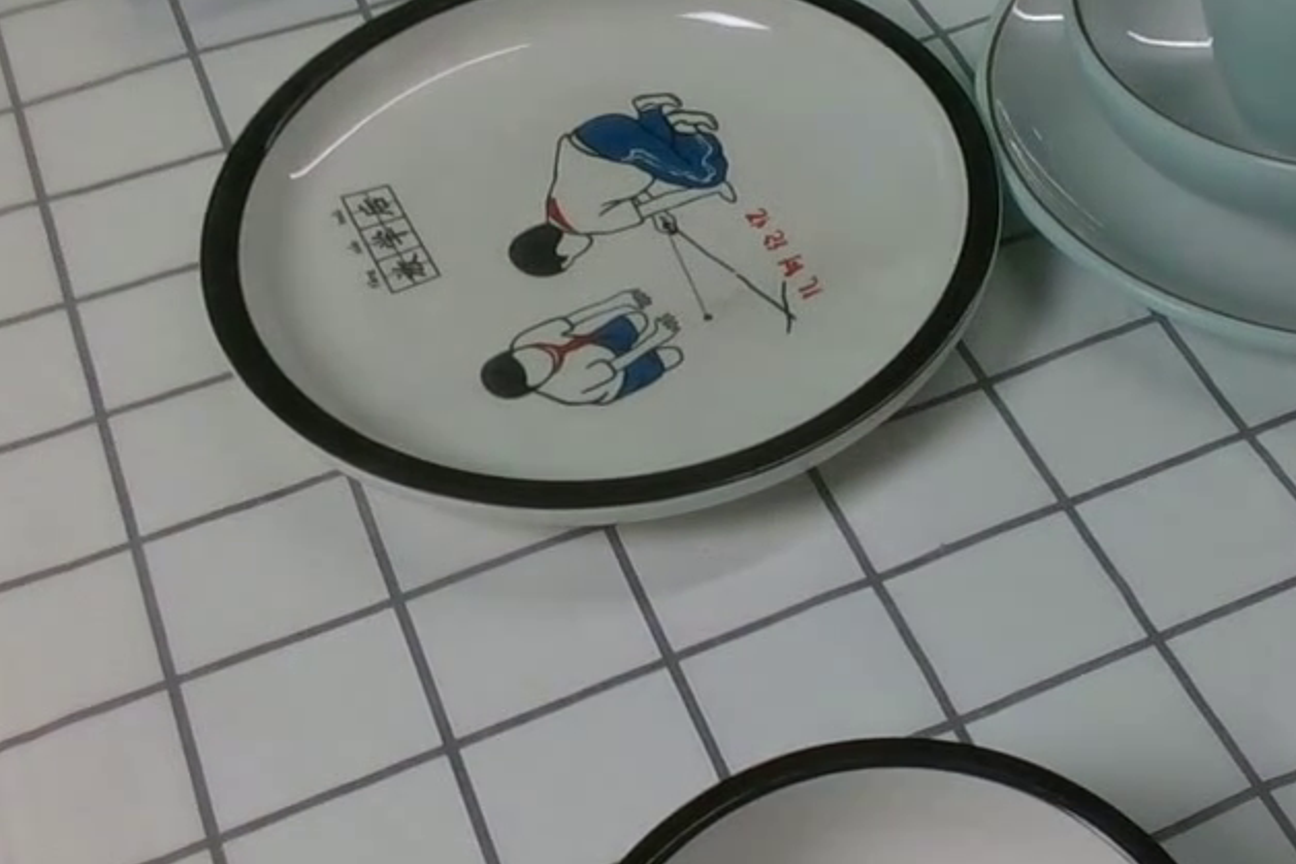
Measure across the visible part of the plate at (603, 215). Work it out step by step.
True size ≈ 18.7 cm
Edge pixels: (203, 240), (995, 240)
Apparent size = 995 - 203 = 792 px
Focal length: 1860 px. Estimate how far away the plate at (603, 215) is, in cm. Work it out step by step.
Distance from the camera = focal length × true size / apparent size = 1860 × 18.7 / 792 = 43.9 cm
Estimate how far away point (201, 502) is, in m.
0.419
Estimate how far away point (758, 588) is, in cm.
40.3
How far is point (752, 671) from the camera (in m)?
0.391
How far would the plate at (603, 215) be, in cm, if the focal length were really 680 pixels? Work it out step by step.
Distance from the camera = focal length × true size / apparent size = 680 × 18.7 / 792 = 16.1 cm
